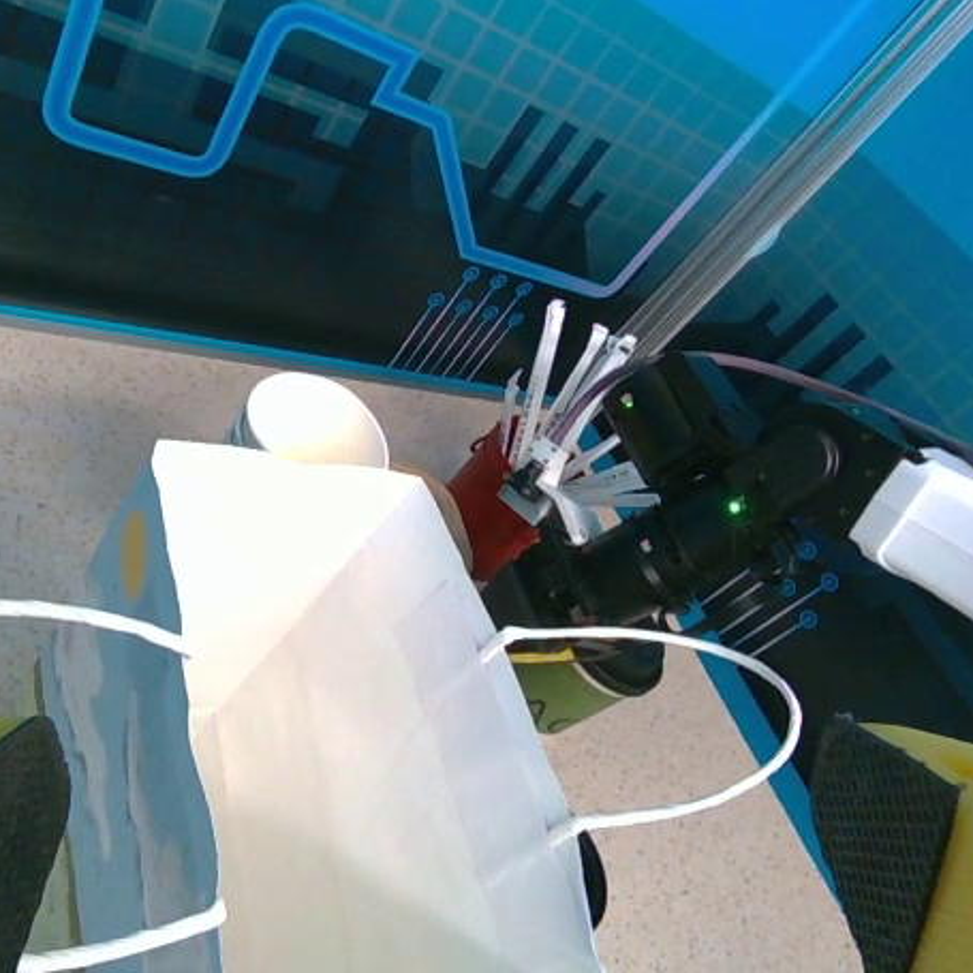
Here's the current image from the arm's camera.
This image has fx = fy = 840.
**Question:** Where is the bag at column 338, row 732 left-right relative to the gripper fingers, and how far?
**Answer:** left by 4.3 centimeters

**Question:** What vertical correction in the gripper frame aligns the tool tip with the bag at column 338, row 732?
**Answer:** down by 19.7 centimeters

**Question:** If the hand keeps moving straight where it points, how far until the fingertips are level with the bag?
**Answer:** 19.9 centimeters

